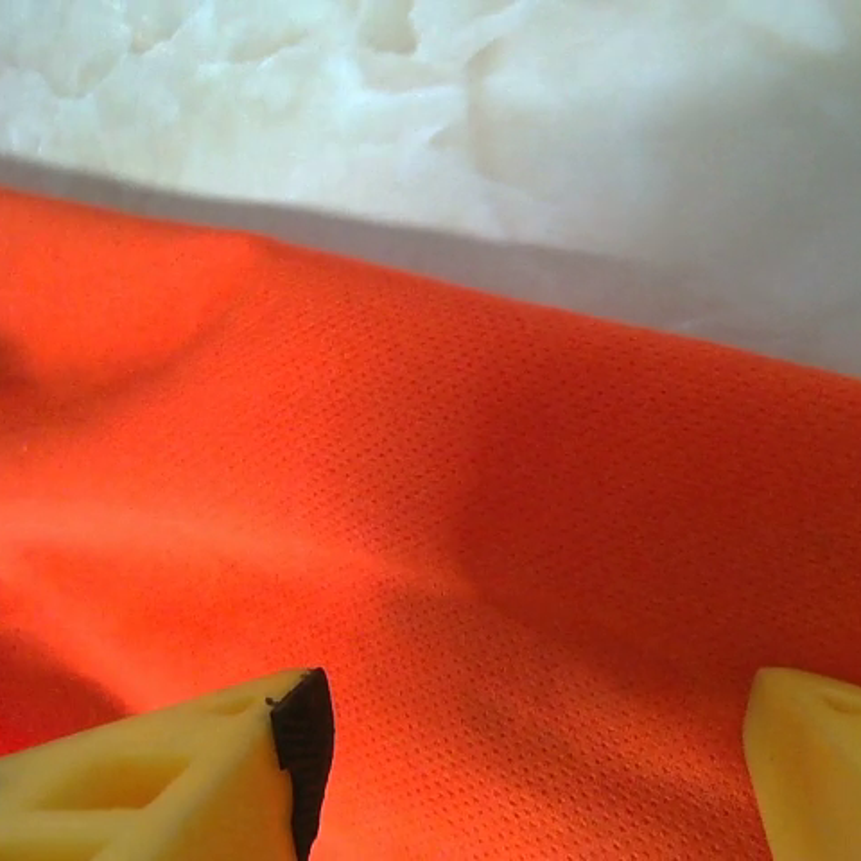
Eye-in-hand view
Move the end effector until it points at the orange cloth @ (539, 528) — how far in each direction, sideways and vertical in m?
left: 0.000 m; up: 0.015 m
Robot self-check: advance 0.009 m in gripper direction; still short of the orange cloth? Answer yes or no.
yes
